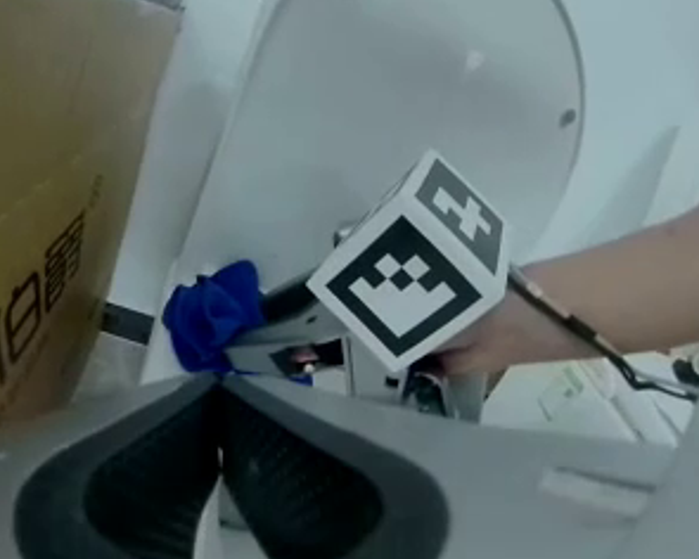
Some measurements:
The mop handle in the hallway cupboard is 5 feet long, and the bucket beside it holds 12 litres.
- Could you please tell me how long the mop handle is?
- The mop handle is 5 feet long.
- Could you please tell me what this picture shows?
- It shows a person's arm reaching in behind a cube with black-and-white markers, with a blue cloth, a smooth white surface and a cardboard box nearby.
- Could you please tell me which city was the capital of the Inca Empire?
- Cusco
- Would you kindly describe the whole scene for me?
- Dark gripper jaws are at the bottom of the view, and beyond them a blue cloth is next to a metallic device with a marker cube on it. A bare arm reaches in from the right, with a dark cord close by. A brown cardboard box with dark printing stands on the left, and a large, rounded white surface fills much of the background.
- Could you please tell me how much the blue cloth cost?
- I'm afraid I can't tell its price from the photo.
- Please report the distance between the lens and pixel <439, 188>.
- Measured from the camera, pixel <439, 188> is 191 millimeters away.
